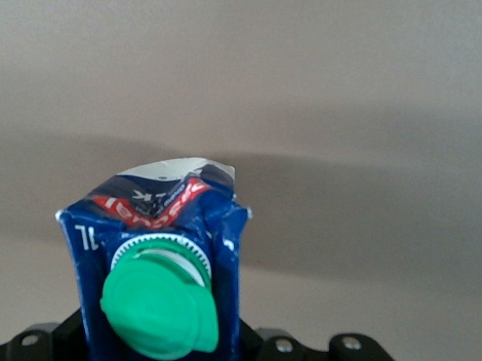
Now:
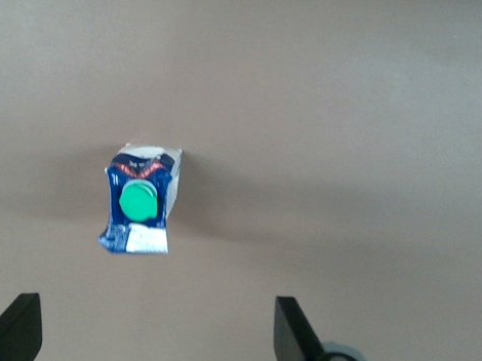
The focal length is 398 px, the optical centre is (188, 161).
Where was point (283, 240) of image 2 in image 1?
[405, 312]
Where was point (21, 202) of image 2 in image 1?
out of view
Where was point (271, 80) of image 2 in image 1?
[403, 40]
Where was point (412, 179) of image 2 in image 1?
out of view
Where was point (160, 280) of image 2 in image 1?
hidden
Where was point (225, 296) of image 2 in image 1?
out of view
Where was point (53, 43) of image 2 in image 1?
out of view
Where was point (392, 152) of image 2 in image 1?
out of view
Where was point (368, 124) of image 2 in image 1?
out of view
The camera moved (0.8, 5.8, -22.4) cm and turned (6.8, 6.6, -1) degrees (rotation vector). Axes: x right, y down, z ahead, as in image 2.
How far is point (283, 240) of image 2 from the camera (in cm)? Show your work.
Same point in image 1: (405, 312)
Lens distortion: small
With the camera's turn undone = (405, 312) rotated by (-6.8, -6.6, 1) degrees = (355, 362)
Shift in y = 362 - 240 = 122 px
Pixels from centre = 362 - 161 = 201 px
Depth = (focal length * move down - pixels from centre * move ahead) / shift = (398 * 5.8 - 201 * (-22.4)) / 122 = (2308.4 - (-4502.4)) / 122 = 6810.8 / 122 = 55.8 cm
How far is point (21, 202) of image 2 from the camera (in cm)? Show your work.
Same point in image 1: out of view, so can't triangulate
Depth by eye: about 54.7 cm
